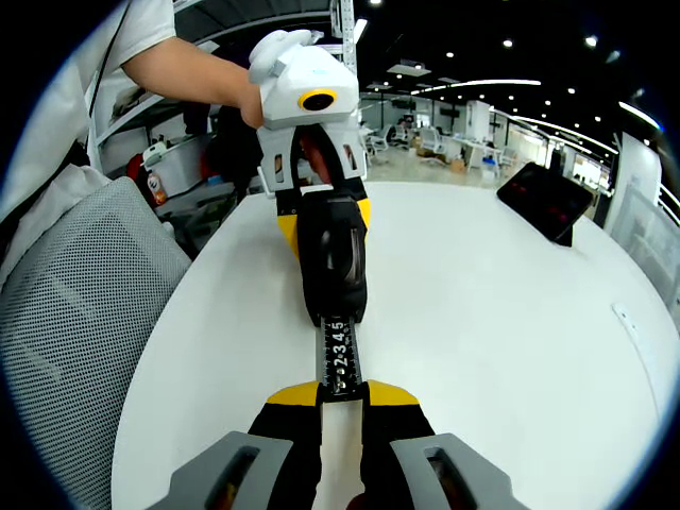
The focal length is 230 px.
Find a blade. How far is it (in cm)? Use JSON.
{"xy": [341, 381], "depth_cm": 11.6}
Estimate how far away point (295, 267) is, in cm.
24.9
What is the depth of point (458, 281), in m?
0.214
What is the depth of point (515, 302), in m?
0.182
